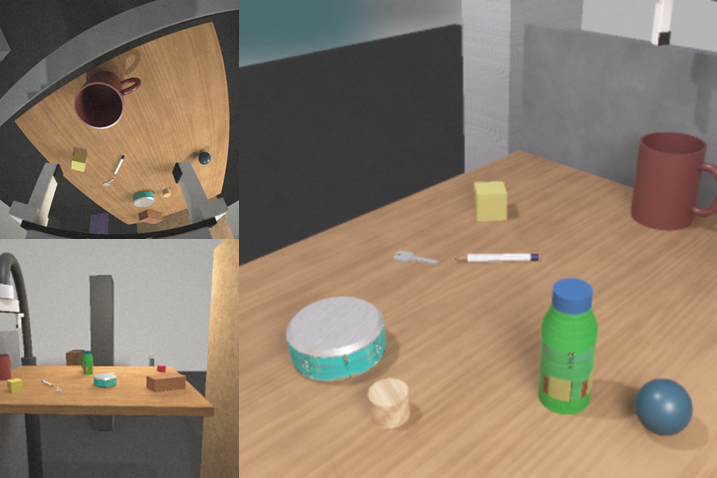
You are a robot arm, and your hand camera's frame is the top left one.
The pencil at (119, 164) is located 29.3 centimeters from the end effector's fingertips.
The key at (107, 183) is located 37.8 centimeters from the end effector's fingertips.
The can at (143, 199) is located 42.9 centimeters from the end effector's fingertips.
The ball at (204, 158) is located 36.7 centimeters from the end effector's fingertips.
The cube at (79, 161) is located 26.7 centimeters from the end effector's fingertips.
